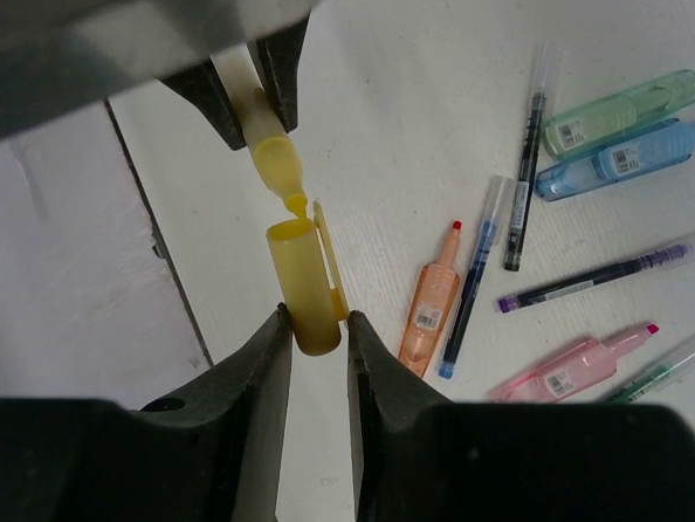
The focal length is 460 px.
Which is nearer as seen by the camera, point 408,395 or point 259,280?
point 408,395

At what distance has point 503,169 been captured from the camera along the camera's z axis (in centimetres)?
30.2

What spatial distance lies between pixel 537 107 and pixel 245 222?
0.719 ft

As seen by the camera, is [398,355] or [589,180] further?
[398,355]

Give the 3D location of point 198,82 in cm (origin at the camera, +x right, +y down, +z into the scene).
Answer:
(-4.2, -5.0, 12.8)

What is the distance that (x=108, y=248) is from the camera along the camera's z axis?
0.389 metres

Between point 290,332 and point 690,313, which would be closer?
point 290,332

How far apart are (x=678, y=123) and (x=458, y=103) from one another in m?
0.126

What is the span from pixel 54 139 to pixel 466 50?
0.346m

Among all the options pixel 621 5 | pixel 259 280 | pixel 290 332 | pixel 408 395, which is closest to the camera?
pixel 408 395

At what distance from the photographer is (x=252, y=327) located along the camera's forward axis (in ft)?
1.186

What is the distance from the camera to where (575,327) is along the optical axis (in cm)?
30.1

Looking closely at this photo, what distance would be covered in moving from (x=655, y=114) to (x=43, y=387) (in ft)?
1.767

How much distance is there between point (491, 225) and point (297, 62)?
7.89 inches

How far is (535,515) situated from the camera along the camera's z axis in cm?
2.9

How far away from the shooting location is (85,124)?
38.2 centimetres

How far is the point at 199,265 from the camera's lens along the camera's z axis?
1.208 feet

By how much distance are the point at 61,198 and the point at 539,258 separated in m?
0.393

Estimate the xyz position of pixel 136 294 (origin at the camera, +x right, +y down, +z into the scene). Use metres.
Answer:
(-0.180, 0.028, 0.385)

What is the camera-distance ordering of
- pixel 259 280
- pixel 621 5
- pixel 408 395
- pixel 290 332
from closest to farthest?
pixel 408 395, pixel 290 332, pixel 621 5, pixel 259 280

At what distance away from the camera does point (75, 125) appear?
386 millimetres

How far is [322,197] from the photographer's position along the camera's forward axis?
33.6 cm

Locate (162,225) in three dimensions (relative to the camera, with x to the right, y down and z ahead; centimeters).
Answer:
(-15.2, -2.9, 37.3)
